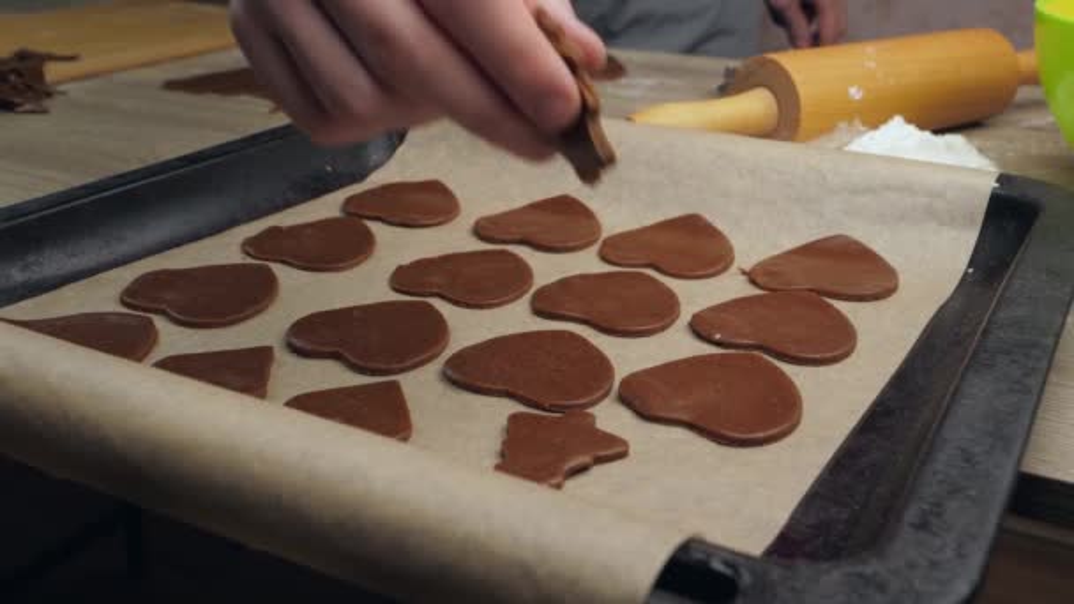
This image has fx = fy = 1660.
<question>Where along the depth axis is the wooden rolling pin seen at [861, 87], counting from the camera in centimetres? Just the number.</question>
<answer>118.6</answer>
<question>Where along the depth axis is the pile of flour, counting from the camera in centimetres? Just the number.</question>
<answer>111.4</answer>
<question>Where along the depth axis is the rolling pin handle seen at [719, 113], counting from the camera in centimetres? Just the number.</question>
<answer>116.4</answer>
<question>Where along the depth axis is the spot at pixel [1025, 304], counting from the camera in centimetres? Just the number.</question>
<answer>88.2</answer>
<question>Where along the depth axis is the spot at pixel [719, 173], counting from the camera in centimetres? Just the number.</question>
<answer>107.8</answer>
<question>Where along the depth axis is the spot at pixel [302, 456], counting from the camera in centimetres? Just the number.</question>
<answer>73.2</answer>
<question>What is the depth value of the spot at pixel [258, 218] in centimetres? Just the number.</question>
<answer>109.2</answer>
